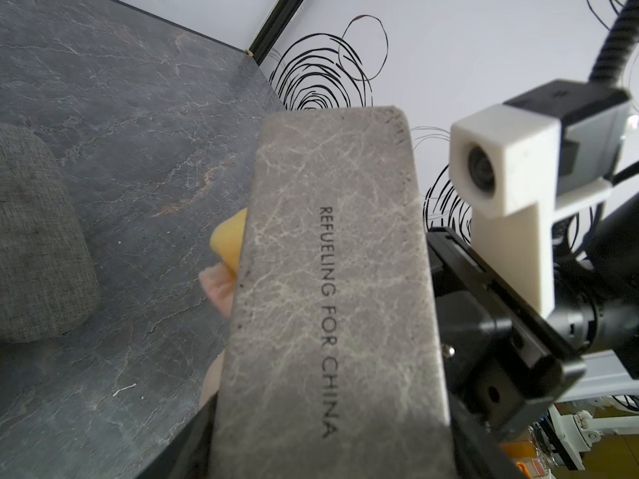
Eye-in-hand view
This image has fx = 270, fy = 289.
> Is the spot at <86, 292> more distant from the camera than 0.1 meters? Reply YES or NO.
YES
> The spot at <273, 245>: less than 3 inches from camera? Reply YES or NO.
NO
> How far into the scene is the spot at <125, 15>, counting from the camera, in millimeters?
Somewhere near 422 millimeters.
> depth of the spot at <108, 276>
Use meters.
Close to 0.246 meters.
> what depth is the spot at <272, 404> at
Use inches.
Approximately 3.0 inches.
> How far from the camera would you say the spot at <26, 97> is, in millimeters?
270 millimeters or so.
